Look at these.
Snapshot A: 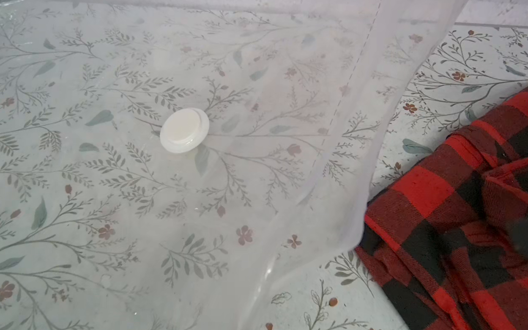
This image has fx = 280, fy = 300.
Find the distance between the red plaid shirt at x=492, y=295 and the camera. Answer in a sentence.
It's 21.5 cm away.
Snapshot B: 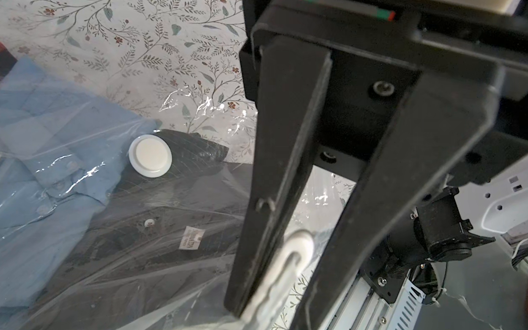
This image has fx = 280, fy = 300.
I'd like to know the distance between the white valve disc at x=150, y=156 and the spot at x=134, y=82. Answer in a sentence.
I get 14.2 cm.
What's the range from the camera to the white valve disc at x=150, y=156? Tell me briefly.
Roughly 36.8 cm.
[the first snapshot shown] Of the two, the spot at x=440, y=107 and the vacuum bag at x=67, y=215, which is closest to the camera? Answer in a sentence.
The vacuum bag at x=67, y=215 is closer to the camera.
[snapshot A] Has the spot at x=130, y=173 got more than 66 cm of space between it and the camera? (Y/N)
N
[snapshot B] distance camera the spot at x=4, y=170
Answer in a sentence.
I'd estimate 26.9 cm.
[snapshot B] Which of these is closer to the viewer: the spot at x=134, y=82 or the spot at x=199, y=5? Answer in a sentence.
The spot at x=134, y=82 sits closer.
